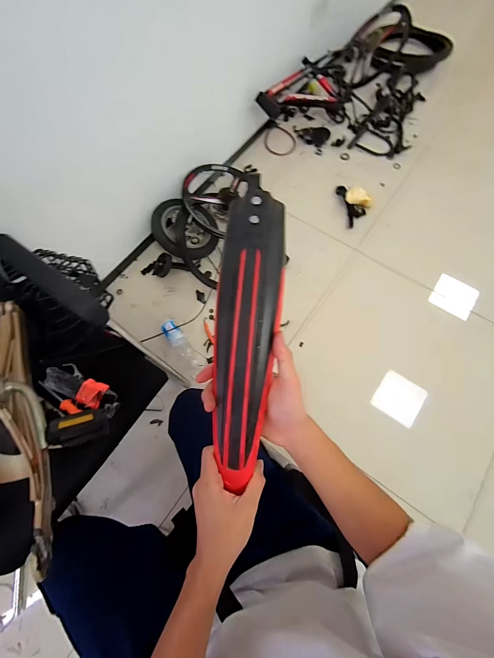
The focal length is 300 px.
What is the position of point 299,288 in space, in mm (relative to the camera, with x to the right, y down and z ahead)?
(227, -176, 1284)

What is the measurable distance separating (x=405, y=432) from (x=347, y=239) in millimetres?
869

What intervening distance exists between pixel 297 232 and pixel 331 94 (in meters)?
0.899

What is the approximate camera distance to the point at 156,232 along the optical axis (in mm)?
1238

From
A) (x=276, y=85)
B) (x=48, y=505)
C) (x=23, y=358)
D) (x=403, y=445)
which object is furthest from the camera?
(x=276, y=85)

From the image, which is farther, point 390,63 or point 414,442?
point 390,63

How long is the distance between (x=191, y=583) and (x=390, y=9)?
260.0cm

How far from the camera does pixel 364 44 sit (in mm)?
1603

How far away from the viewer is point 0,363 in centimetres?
51.8

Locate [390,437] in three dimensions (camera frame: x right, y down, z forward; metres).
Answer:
(0.575, 0.434, 1.184)

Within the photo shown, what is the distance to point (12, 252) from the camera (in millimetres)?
589

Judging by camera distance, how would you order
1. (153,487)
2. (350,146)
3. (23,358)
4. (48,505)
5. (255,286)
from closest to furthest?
(255,286) → (48,505) → (23,358) → (153,487) → (350,146)

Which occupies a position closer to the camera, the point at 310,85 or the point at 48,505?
the point at 48,505

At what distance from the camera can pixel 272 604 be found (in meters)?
0.379

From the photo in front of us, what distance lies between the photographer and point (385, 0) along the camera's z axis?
1.832 meters

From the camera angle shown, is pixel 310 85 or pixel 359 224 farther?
pixel 310 85

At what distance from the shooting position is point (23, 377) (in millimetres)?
559

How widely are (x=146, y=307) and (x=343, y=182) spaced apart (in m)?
1.115

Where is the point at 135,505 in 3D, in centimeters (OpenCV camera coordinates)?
(-38.1, 60.2, 100.5)

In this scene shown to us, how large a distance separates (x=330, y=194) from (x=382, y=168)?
0.346 metres

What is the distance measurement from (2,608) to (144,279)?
1.151m

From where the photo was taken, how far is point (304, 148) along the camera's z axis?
1581 millimetres

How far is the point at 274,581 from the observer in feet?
1.479
